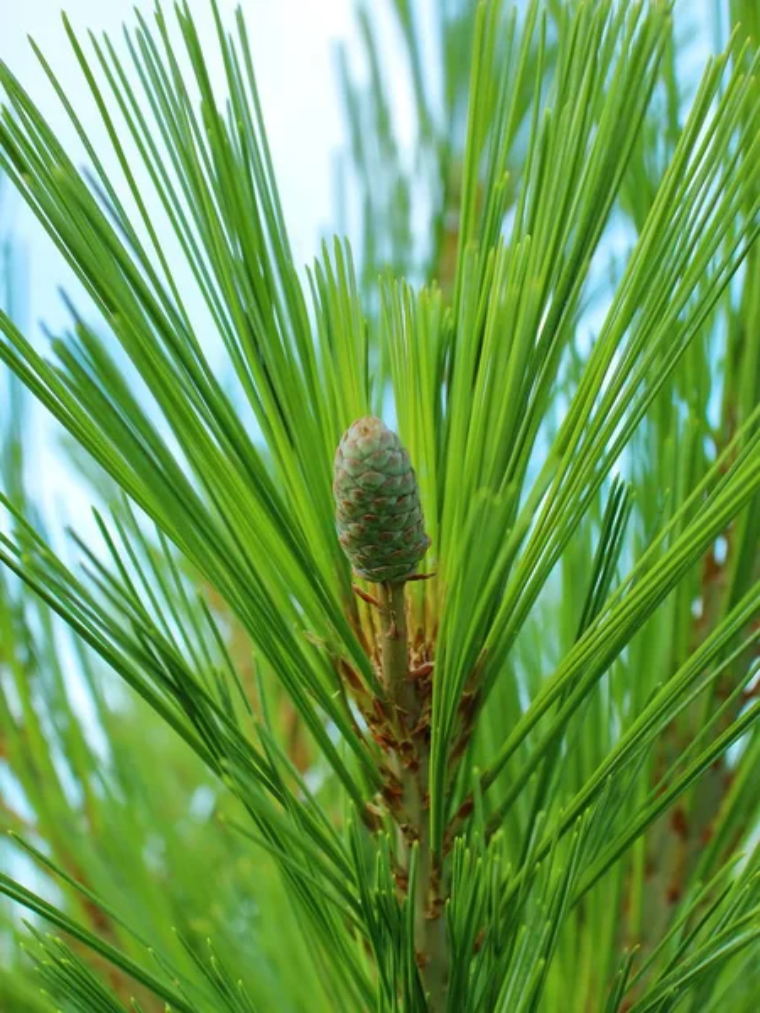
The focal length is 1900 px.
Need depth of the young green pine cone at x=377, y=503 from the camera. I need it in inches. 12.7 inches.
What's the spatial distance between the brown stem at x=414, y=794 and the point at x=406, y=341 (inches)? 3.3 inches.
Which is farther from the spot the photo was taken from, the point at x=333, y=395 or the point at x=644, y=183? The point at x=644, y=183.
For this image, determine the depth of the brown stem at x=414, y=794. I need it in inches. 14.0 inches.
